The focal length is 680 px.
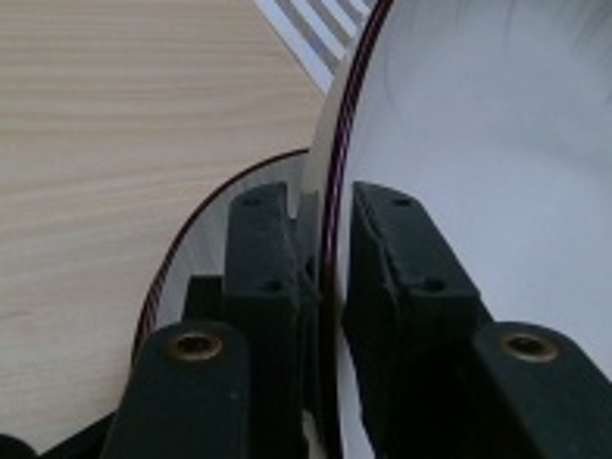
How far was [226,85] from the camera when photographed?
0.289 m

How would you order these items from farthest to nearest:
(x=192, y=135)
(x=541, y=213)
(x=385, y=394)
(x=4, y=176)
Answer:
1. (x=192, y=135)
2. (x=4, y=176)
3. (x=541, y=213)
4. (x=385, y=394)

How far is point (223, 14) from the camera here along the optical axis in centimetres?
32.9

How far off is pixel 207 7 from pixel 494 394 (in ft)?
0.977

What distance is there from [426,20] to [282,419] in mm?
101

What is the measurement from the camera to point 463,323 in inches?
2.98

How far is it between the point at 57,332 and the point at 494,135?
0.412 feet

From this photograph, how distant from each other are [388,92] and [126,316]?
9.9 centimetres

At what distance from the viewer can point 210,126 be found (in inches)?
10.48

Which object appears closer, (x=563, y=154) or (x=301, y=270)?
(x=301, y=270)

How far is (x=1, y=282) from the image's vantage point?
182 millimetres

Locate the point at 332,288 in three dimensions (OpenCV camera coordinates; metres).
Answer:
(0.003, 0.008, 0.089)

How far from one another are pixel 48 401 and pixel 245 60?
189mm

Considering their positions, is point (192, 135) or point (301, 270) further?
point (192, 135)

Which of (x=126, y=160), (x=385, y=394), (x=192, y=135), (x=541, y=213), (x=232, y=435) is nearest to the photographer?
(x=232, y=435)

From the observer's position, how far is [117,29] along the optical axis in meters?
0.284

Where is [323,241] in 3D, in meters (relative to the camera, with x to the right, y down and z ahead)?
(0.002, 0.002, 0.092)

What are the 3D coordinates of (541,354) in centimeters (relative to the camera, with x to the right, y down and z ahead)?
(2.4, 1.3, 7.2)

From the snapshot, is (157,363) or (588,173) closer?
(157,363)

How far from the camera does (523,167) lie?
0.590 feet

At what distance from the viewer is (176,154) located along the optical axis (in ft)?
0.809

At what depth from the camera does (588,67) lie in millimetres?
185

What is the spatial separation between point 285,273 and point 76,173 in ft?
0.514
